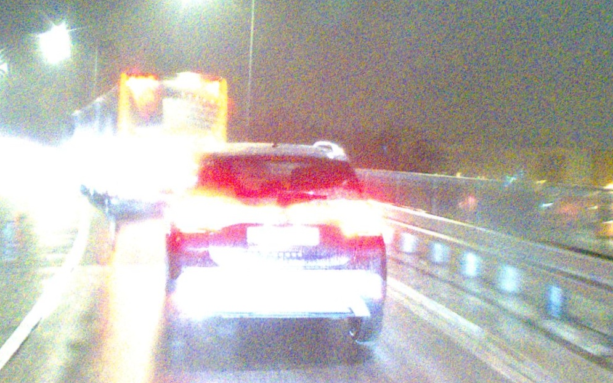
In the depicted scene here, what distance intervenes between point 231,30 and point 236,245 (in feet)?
4.63

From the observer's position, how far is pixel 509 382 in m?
6.96

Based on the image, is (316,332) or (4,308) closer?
(316,332)

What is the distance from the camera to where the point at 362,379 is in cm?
688

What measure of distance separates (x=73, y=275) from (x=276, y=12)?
638 cm

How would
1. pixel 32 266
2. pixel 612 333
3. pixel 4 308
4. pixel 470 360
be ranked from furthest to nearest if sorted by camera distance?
pixel 32 266, pixel 4 308, pixel 612 333, pixel 470 360

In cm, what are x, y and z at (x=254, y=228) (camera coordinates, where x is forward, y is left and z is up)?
(688, 36, -24)

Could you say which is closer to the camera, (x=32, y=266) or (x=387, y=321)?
(x=387, y=321)

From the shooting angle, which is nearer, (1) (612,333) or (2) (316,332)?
(2) (316,332)

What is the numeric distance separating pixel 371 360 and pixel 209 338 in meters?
1.20

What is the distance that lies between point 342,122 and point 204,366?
6.09 feet

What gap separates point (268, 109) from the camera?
6.99 metres

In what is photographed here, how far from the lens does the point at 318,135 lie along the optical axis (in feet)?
23.5

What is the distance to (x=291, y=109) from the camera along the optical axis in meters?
7.01

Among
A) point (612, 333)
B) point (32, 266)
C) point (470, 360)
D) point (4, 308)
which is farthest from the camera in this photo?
point (32, 266)

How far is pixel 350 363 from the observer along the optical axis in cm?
700

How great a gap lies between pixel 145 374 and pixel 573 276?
11.6 ft

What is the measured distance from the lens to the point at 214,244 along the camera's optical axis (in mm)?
6900

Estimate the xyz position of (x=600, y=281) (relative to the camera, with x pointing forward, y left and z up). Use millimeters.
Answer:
(7578, -2197, -639)

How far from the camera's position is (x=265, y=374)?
22.3ft

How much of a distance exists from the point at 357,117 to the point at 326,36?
59 centimetres

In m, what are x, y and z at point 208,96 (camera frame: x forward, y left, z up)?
(22.00, 2.19, 2.00)

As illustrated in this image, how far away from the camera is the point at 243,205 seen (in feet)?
22.6
